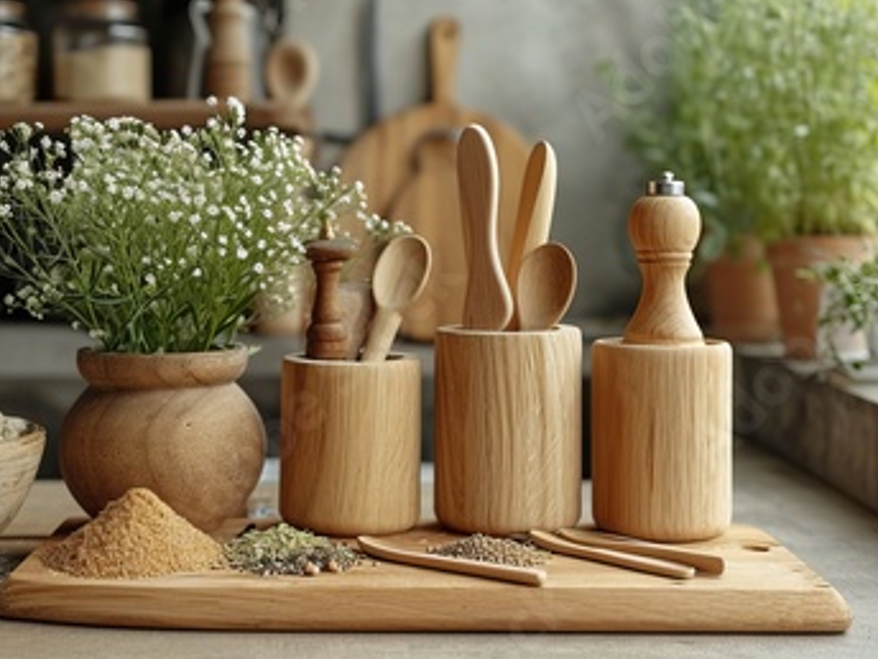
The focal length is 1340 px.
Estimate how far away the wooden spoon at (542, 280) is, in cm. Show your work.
Opposite edges: (546, 242), (546, 330)
Real size parallel to the image plane ≈ 6.6 cm
Size in the image = 330 − 242 = 88 px
Depth = focal length × real size ÷ size in the image = 1340 × 6.6 ÷ 88 = 100.5 cm
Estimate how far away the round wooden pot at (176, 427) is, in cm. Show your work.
Opposite edges: (59, 442), (267, 442)
Real size parallel to the image plane ≈ 15.5 cm
Size in the image = 267 − 59 = 208 px
Depth = focal length × real size ÷ size in the image = 1340 × 15.5 ÷ 208 = 99.9 cm
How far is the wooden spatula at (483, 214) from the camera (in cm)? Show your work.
Opposite edges: (481, 126), (488, 331)
Real size parallel to the image plane ≈ 15.4 cm
Size in the image = √((488 − 481)² + (331 − 126)²) = 205 px
Depth = focal length × real size ÷ size in the image = 1340 × 15.4 ÷ 205 = 100.7 cm
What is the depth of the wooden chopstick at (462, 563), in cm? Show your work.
Opposite edges: (357, 544), (544, 580)
Real size parallel to the image plane ≈ 13.0 cm
Size in the image = √((544 − 357)² + (580 − 544)²) = 190 px
Depth = focal length × real size ÷ size in the image = 1340 × 13.0 ÷ 190 = 91.7 cm
